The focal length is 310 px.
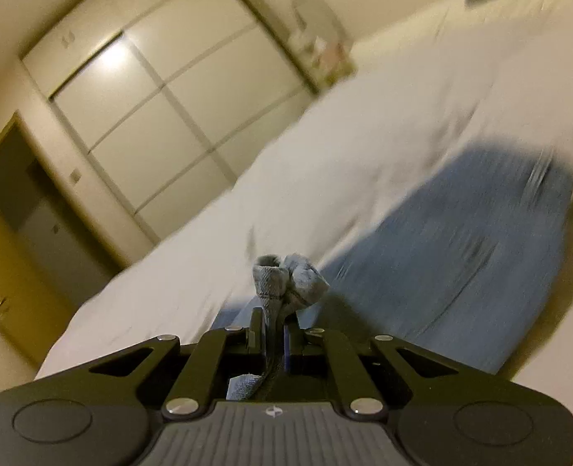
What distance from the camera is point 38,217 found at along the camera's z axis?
268.0 centimetres

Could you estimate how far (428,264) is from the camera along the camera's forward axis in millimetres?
229

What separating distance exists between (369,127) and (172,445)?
1.953ft

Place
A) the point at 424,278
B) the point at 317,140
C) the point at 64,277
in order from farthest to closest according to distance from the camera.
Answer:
the point at 64,277
the point at 317,140
the point at 424,278

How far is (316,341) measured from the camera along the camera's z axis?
9.6 cm

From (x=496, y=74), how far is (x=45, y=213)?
3.85m

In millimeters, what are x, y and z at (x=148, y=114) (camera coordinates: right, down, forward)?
(-1011, -886, 2011)

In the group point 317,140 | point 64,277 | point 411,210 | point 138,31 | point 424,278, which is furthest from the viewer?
point 64,277

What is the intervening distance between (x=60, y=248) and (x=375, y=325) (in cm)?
378.8

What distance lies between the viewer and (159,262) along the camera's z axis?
1.05 metres

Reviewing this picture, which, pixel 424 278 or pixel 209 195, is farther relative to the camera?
pixel 209 195

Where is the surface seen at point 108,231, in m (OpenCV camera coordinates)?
(-1.440, -0.026, 2.211)

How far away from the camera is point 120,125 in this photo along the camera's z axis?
1.97m

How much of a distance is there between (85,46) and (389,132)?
7.886ft

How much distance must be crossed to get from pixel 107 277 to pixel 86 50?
2.61 metres

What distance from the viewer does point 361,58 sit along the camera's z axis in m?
1.34

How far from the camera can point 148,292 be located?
32.55 inches

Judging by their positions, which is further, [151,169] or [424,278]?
[151,169]

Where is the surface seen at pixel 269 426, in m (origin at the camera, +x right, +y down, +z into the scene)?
(-0.003, 0.036, 0.050)

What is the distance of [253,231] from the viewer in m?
0.65

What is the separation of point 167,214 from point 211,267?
180.8 centimetres

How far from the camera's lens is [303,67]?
2177 mm

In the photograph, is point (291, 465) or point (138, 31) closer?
point (291, 465)
